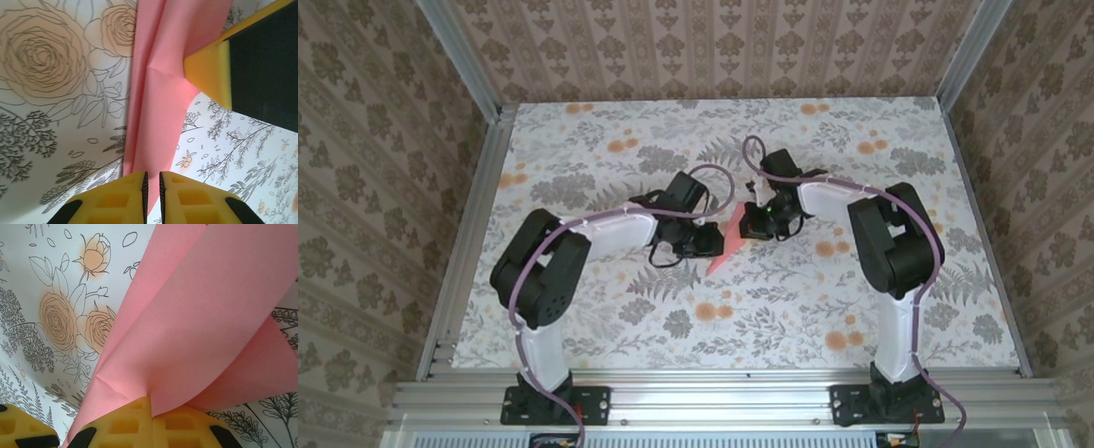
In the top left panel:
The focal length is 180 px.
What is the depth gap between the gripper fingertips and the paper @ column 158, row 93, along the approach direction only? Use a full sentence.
In the pointing direction, the distance still to close between the jaws and the paper @ column 158, row 93 is 0.033m.
